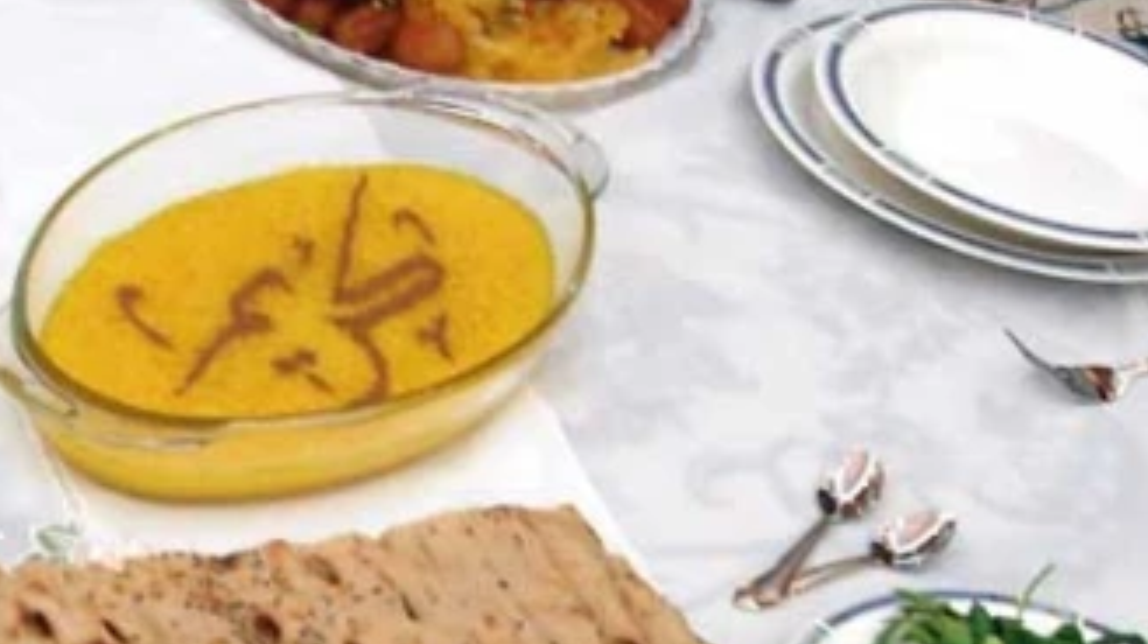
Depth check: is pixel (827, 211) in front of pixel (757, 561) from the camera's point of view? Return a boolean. false
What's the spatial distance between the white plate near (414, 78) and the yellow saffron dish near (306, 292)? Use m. 0.19 m
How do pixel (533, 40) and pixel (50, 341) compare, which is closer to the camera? pixel (50, 341)
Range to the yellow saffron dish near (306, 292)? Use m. 1.52 m
